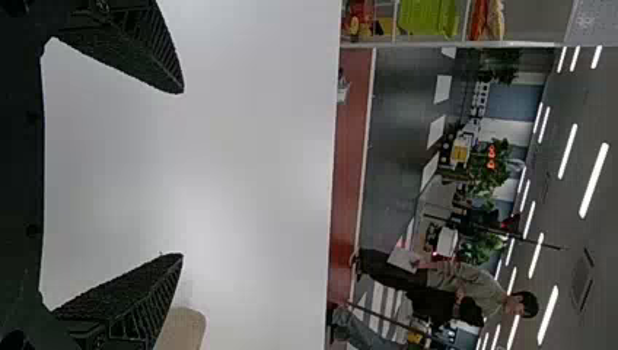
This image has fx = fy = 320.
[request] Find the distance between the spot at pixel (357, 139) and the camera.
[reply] Around 3.08 meters.
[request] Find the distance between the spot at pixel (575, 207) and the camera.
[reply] Around 5.24 meters.
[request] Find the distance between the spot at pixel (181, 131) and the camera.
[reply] Around 0.33 meters.
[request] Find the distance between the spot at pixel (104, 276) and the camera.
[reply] Around 0.28 meters.
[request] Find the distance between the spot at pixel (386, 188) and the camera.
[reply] Around 4.20 meters.
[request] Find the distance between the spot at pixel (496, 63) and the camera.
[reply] Around 8.27 meters.
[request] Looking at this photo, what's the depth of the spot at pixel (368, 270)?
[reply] Around 3.74 meters.
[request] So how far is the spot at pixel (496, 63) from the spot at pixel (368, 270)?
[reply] Around 7.41 meters.
